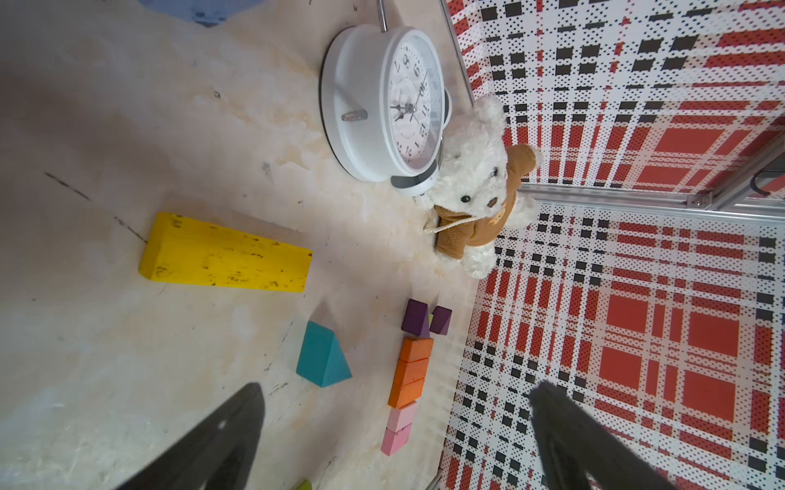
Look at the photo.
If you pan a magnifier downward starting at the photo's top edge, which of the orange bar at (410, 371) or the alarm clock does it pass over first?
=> the alarm clock
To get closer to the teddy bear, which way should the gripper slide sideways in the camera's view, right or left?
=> right
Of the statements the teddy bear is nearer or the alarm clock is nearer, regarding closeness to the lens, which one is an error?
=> the teddy bear is nearer
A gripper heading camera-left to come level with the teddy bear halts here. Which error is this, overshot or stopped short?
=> overshot
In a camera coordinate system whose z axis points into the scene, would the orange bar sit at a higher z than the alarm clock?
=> yes
